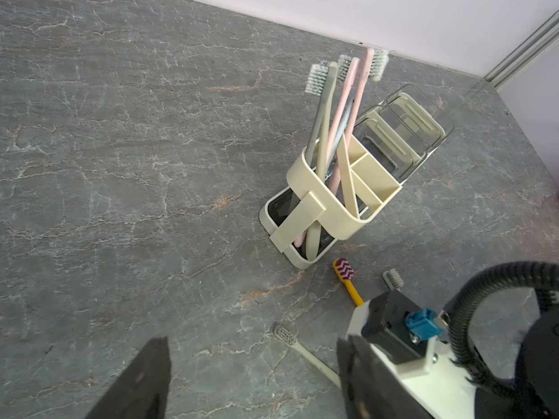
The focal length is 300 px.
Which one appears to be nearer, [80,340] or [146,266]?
[80,340]

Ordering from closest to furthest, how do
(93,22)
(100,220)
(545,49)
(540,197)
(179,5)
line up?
(100,220)
(93,22)
(179,5)
(540,197)
(545,49)

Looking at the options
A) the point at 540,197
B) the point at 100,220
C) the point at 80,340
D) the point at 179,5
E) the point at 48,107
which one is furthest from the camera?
the point at 540,197

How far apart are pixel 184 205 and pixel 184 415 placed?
0.17 m

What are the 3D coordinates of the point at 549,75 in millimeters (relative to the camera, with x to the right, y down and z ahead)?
(594, -284, 721)

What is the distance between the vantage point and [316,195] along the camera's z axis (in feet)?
0.87

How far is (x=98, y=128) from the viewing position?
31.6 cm

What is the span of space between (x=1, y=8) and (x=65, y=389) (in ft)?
1.38

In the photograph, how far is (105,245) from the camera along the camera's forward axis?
272 mm

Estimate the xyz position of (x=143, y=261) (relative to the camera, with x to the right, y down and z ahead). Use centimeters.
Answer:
(-12.9, 4.5, 28.0)

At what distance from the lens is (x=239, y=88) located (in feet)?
1.41

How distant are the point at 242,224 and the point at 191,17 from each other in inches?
13.46

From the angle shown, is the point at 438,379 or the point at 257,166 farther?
the point at 257,166

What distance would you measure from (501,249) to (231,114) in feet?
1.44

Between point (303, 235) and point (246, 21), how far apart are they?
1.277ft

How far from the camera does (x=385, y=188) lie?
29.6cm

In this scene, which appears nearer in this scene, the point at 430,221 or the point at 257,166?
the point at 257,166

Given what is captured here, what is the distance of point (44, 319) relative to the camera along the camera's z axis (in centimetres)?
23.3

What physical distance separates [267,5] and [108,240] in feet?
1.62

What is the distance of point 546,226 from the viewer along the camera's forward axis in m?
0.57

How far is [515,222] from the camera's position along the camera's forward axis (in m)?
0.54

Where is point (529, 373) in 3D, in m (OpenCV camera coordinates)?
(0.100, 0.061, 0.140)

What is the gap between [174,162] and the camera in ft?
1.11
